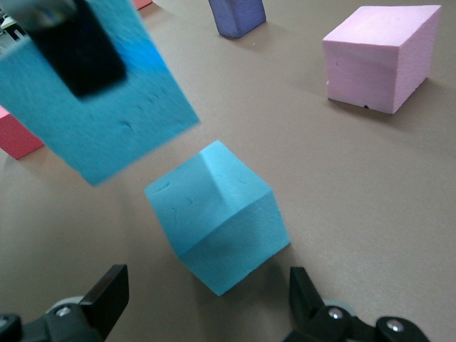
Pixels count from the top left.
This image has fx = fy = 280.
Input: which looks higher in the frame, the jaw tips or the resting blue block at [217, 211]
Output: In the frame, the resting blue block at [217, 211] appears higher than the jaw tips.
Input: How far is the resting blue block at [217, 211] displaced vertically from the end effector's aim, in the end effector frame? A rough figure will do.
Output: Moving 0.04 meters up aligns it.
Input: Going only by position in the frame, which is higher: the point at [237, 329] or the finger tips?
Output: In the frame, the finger tips appear higher than the point at [237, 329].
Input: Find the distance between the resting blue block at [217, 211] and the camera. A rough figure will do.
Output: Approximately 0.15 meters.
